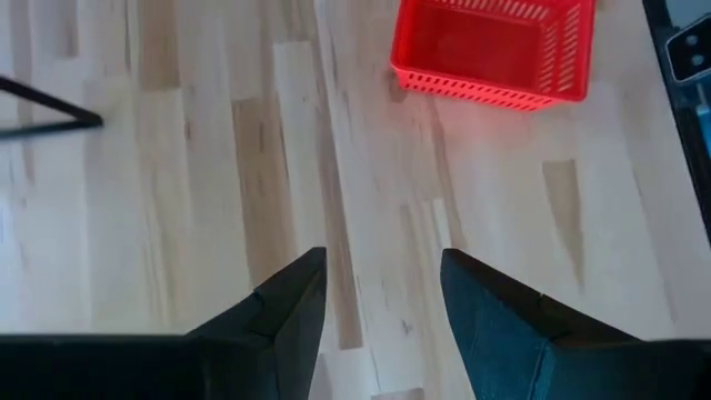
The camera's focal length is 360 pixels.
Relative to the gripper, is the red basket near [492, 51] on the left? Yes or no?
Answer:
no
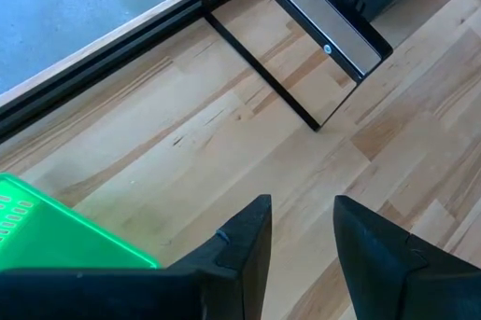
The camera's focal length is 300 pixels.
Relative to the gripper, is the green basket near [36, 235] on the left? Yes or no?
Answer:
yes
